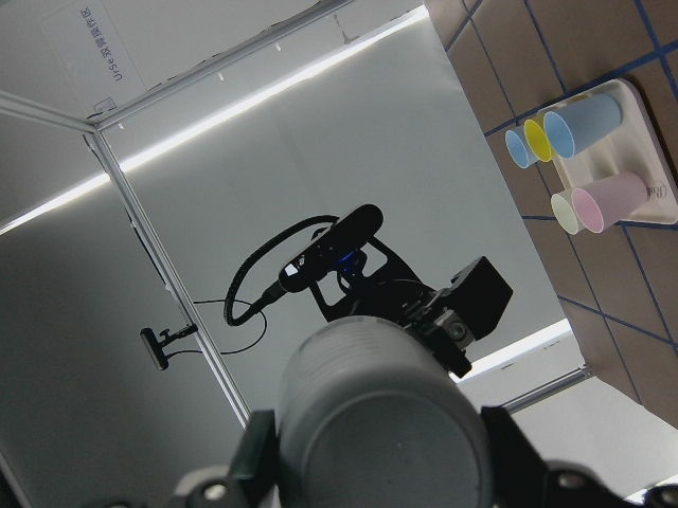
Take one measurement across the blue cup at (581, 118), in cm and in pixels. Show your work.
Physical size ~ 6.6 cm
Edges: (575, 102), (592, 144)
Size in the image = sqrt((592 - 575)**2 + (144 - 102)**2) = 45 px
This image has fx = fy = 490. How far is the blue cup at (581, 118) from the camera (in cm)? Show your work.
Depth = focal length * physical size / size in the image = 490 * 6.6 / 45 = 71.9 cm
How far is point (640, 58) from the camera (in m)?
0.618
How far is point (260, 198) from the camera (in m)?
2.599
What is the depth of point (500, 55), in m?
0.990
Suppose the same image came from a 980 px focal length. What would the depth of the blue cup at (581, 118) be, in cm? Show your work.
Depth = focal length * physical size / size in the image = 980 * 6.6 / 45 = 143.7 cm
